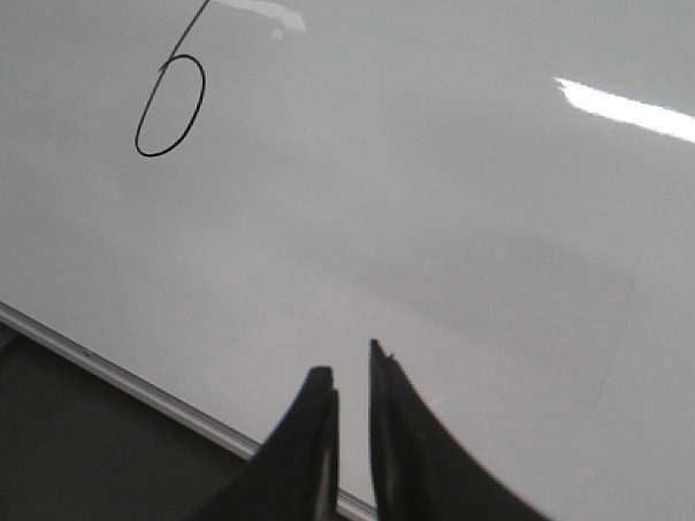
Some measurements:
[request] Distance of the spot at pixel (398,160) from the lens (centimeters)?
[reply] 33.8cm
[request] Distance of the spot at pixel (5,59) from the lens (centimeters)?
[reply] 44.5cm
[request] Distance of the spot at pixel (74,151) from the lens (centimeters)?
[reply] 43.5cm
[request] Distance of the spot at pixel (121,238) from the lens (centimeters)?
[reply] 43.2cm
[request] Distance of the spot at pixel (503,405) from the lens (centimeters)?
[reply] 33.7cm
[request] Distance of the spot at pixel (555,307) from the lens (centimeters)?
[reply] 31.7cm
